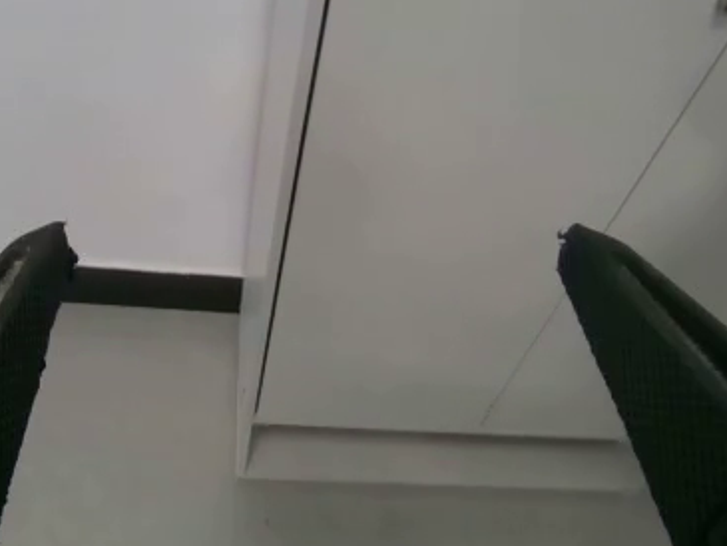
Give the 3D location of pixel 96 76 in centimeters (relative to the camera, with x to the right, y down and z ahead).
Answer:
(-23.6, -17.4, 54.5)

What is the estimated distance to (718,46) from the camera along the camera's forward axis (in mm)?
357

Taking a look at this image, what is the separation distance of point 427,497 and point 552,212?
383mm

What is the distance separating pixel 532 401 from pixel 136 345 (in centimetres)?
41.9

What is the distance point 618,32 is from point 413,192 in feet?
0.428

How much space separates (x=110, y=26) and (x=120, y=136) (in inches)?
4.20

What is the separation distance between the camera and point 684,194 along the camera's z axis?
426 millimetres

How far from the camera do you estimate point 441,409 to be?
1.892 feet

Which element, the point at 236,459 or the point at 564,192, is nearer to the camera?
the point at 564,192

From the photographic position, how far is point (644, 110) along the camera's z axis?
1.241 feet

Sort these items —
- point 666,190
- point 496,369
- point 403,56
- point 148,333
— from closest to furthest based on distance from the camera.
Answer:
point 403,56 < point 666,190 < point 496,369 < point 148,333

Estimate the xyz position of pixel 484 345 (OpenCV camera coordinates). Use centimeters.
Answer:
(8.9, 5.5, 51.6)

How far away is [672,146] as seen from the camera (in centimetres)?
39.9

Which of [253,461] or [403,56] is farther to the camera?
[253,461]

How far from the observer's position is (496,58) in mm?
339

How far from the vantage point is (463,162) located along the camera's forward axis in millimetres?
383

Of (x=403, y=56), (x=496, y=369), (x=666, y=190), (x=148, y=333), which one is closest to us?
(x=403, y=56)

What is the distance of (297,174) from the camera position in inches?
14.58

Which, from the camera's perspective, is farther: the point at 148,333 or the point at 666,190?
the point at 148,333

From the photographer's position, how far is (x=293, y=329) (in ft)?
1.546

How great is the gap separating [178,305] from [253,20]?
0.352 m

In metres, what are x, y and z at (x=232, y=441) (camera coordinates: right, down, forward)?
(-0.140, 0.176, 0.671)

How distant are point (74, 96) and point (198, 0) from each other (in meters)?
0.146
